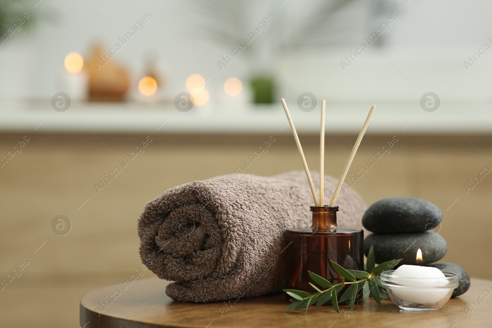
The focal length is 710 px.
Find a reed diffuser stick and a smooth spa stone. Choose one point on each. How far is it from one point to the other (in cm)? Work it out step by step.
Reed diffuser stick: pixel (300, 152), depth ≈ 63.9 cm
Smooth spa stone: pixel (406, 246), depth ≈ 65.1 cm
Gap in the image plane ≈ 13.0 cm
Depth gap = 65.1 − 63.9 = 1.2 cm
Total distance = √(gap in the image plane² + depth gap²) = √(13.0² + 1.2²) = 13.1 cm
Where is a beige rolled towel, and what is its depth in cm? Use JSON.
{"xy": [231, 232], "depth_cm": 59.4}
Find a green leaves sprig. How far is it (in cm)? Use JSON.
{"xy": [346, 278], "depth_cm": 60.5}
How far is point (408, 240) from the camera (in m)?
0.654
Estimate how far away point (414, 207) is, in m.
0.654
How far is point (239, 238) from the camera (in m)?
0.596
